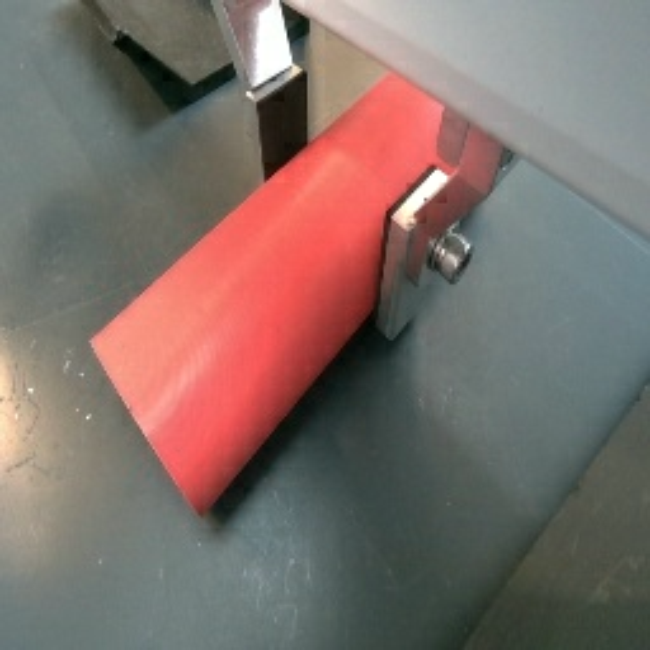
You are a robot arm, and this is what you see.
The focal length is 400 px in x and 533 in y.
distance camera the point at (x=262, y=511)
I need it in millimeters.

about 120 millimeters

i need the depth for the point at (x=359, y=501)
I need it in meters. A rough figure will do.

about 0.12 meters

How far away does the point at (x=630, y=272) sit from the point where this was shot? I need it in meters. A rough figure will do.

about 0.15 meters

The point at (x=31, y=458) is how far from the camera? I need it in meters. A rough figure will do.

about 0.13 meters

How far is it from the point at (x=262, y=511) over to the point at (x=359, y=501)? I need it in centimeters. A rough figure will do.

about 3 centimeters

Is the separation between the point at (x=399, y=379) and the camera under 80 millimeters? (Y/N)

N

